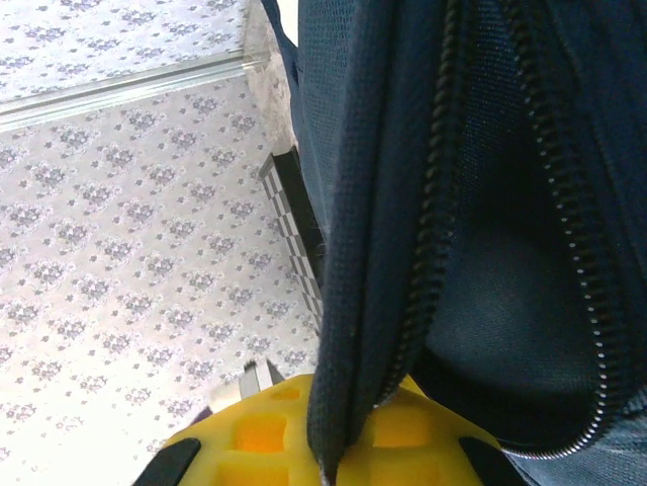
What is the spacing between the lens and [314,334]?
88.0cm

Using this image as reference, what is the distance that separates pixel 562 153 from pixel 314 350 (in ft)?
2.810

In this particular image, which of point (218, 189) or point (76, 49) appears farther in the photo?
point (218, 189)

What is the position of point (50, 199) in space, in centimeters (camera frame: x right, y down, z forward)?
(-52.6, -8.3, 74.8)

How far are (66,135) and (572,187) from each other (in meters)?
0.896

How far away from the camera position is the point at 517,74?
6.7 cm

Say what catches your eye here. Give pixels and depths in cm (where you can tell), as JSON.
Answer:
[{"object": "open zipper teeth", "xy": [434, 203], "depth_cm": 5.9}, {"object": "bag", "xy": [505, 324]}]

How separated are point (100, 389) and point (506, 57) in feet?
2.976

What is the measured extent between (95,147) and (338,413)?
865 mm

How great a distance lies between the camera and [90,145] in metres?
0.765

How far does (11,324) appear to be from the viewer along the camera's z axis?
2.401ft

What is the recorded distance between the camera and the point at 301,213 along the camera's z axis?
0.646 metres

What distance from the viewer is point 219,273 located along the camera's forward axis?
2.723ft

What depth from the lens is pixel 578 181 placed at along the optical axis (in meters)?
0.066

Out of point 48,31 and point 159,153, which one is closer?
point 48,31

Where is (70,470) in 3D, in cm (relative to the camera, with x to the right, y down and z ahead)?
(-49.4, 44.0, 75.9)

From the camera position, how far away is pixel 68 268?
0.756 metres
